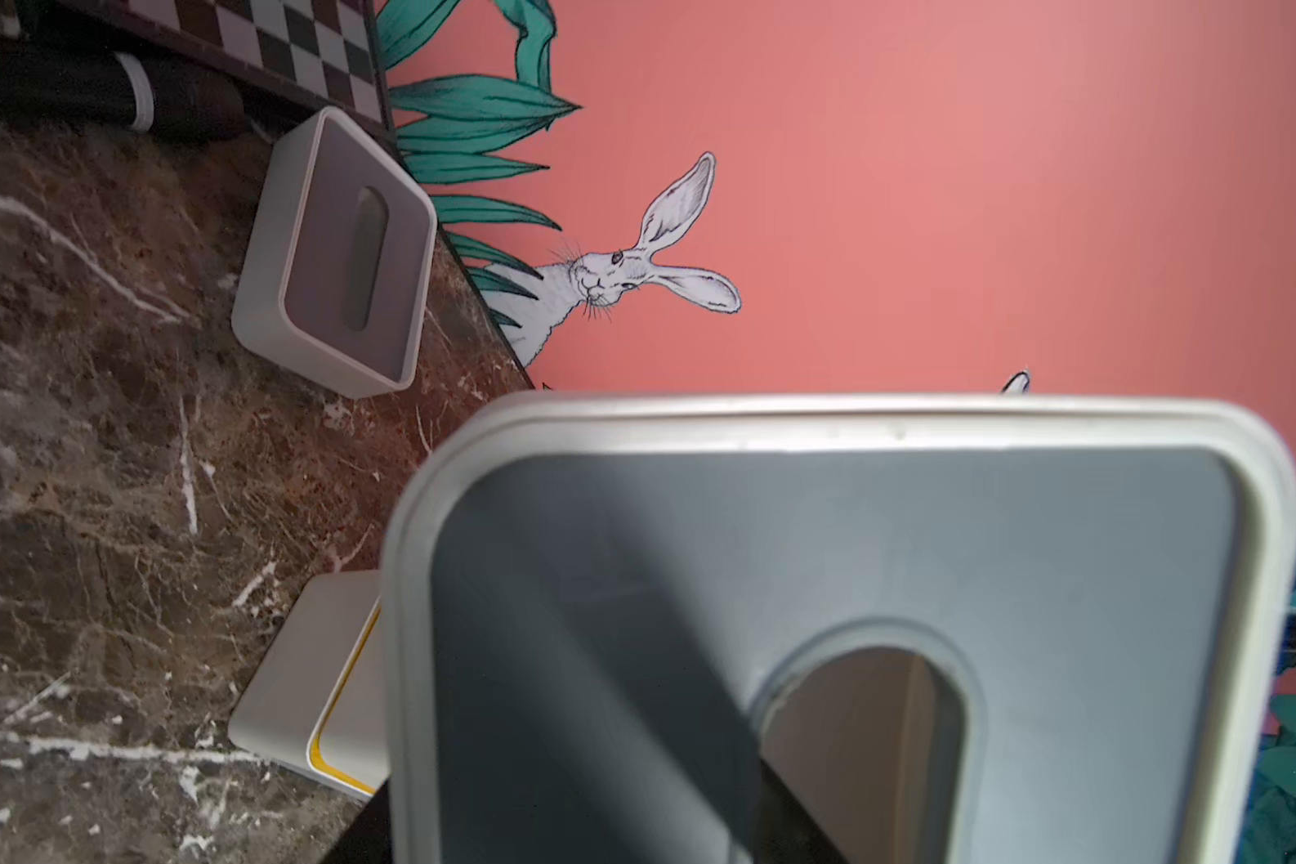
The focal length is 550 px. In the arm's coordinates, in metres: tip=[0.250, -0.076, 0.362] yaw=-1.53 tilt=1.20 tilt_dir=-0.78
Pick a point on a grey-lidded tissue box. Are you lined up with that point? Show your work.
Grey-lidded tissue box: at (332, 288)
Where the gripper would land if lowered straight down: (577, 787)
Error right in the image ≈ 0.151 m (measured in the arm's xy plane; from this camera angle, the point appears left of the landing spot)
Error up in the image ≈ 0.246 m
Image right, in the arm's axes = (cos(yaw), sin(yaw)) = (cos(-1.53), sin(-1.53)) = (0.041, -0.999)
Image up, in the arm's axes = (-sin(yaw), cos(yaw)) = (0.999, 0.041)
Move = error right · image right + error up · image up = 0.151 · (0.041, -0.999) + 0.246 · (0.999, 0.041) = (0.252, -0.141) m
Target = tip + move = (0.250, -0.076) + (0.252, -0.141) = (0.502, -0.217) m
Length of the move = √(0.252² + (-0.141)²) = 0.289 m
Lined up (within 0.02 m)? 0.289 ≥ 0.02, so no
